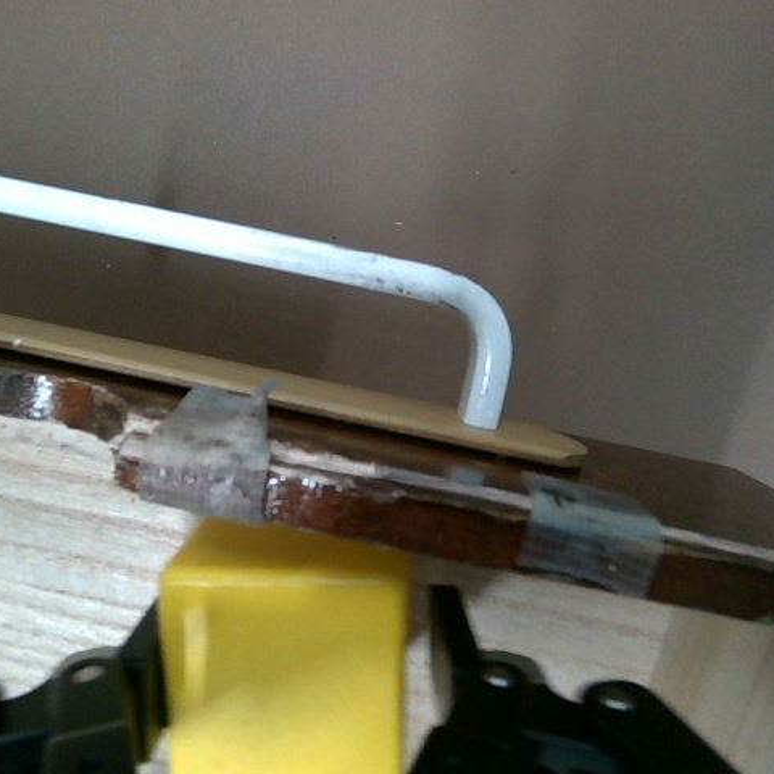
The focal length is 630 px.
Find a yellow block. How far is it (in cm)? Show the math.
Location: (282, 621)
Endpoints: (163, 646), (403, 646)
Apparent size = 403 − 163 = 240 px
True size ≈ 4.9 cm
Depth = focal length × true size ÷ apparent size = 630 × 4.9 ÷ 240 = 12.9 cm
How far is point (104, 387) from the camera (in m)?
0.114
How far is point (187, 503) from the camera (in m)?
0.100
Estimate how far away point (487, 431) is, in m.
0.122
